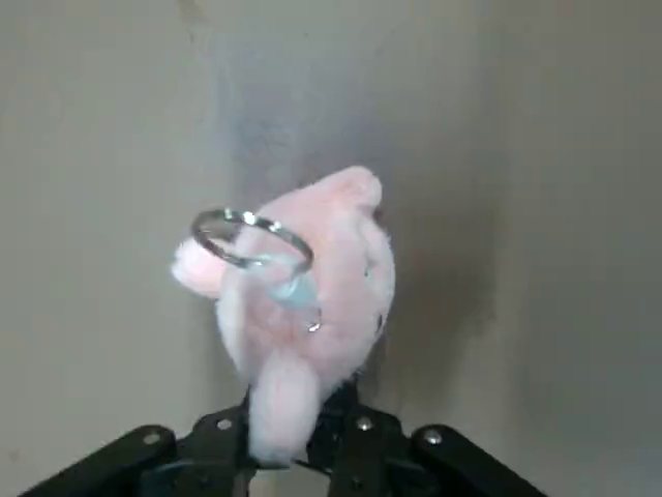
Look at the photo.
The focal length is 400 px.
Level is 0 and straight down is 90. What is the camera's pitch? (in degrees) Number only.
84

